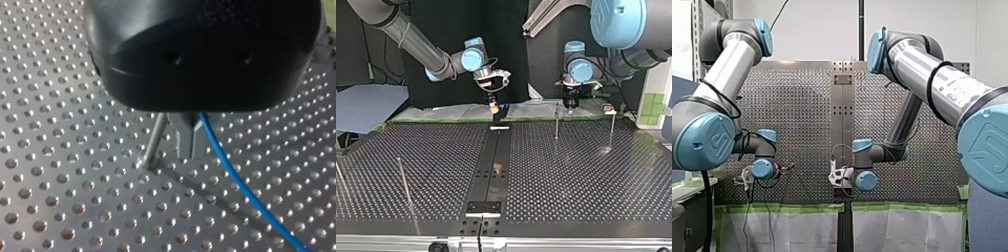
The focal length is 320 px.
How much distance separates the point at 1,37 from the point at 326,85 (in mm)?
380

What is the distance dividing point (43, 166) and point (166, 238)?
0.364ft

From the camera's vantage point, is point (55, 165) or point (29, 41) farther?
point (29, 41)

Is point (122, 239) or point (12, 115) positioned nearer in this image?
point (122, 239)

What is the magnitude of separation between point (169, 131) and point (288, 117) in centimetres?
14.2

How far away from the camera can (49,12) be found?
14.48 inches

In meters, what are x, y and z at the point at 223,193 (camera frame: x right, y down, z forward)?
(0.047, 0.058, 0.273)

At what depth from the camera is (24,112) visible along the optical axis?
0.278 meters

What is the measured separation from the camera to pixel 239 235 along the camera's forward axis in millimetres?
254

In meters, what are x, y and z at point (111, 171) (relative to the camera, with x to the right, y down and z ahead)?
(-0.046, 0.038, 0.262)

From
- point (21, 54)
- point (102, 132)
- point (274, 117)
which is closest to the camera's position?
point (102, 132)

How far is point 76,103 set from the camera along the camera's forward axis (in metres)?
0.300

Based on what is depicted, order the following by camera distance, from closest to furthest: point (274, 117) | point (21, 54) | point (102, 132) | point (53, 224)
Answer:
point (53, 224) → point (102, 132) → point (21, 54) → point (274, 117)

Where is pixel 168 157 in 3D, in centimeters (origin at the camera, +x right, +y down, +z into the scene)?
(0.0, 2.9, 28.4)

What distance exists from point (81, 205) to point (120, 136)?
0.239 ft

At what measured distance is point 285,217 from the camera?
27.4 cm

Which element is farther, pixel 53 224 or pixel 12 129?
pixel 12 129

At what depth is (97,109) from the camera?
302 millimetres

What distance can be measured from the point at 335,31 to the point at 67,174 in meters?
0.461

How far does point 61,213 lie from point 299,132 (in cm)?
25.3

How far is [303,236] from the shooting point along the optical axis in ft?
0.876

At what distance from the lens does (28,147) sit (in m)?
0.257

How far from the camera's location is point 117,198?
0.248 meters
